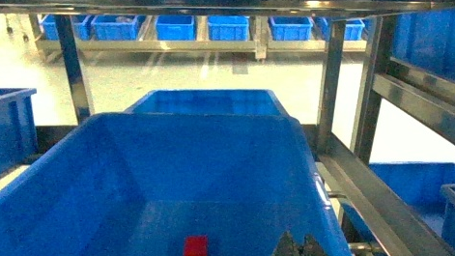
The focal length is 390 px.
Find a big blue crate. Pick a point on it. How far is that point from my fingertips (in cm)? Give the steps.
Where the fingertips would meet: at (291, 247), depth ≈ 10.1 cm
Big blue crate: at (181, 101), depth ≈ 103.5 cm
Ahead = object depth − fingertip depth = 103.5 − 10.1 = 93.4 cm
Right of the fingertips ≈ -21.2 cm
Down from the fingertips ≈ -17.7 cm
Distance = √(ahead² + right² + down²) = √(93.4² + (-21.2)² + (-17.7)²) = 97.4 cm
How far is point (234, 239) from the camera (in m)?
0.592
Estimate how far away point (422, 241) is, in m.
0.575
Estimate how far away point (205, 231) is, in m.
0.609
